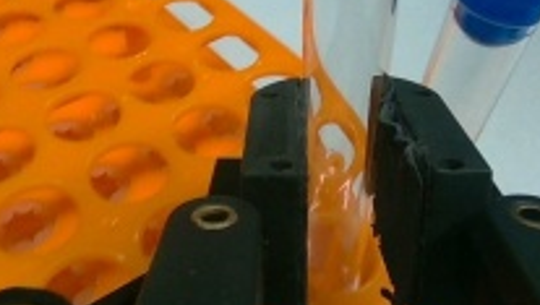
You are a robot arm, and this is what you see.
From point column 6, row 175, how far is point column 277, row 116 in meters?

0.076 m

Which one is more in the foreground, point column 97, row 129 or point column 463, row 220?

Point column 463, row 220

Work out how far point column 366, row 191 is from point column 327, row 204. Measure in meters.

0.006 m

Estimate how far from the lens point column 277, row 116 is. Measure in meters.

0.090 m

Could you figure out which of point column 6, row 175 and point column 327, row 204 is farther away?

Point column 6, row 175

